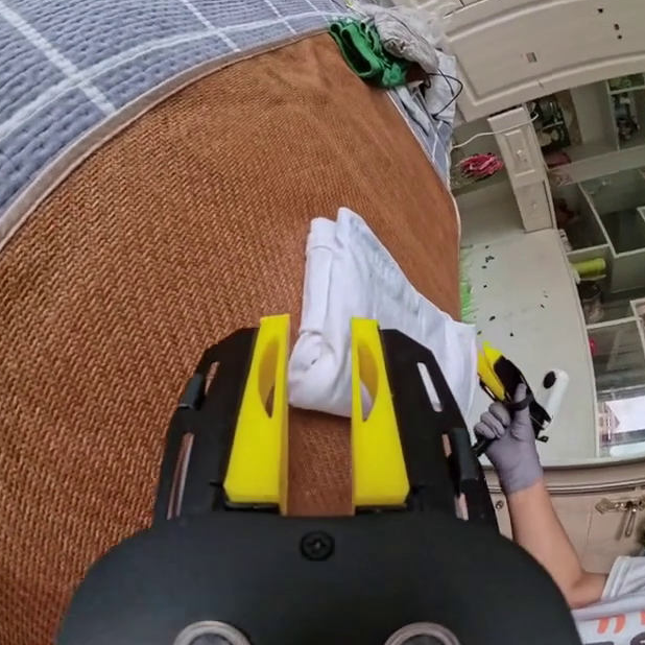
Input: How far does the camera sit from the bed at x=130, y=248 in cm?
Output: 19.5 cm
Input: the camera and the point at x=380, y=164 less than 27 cm apart?
Output: no
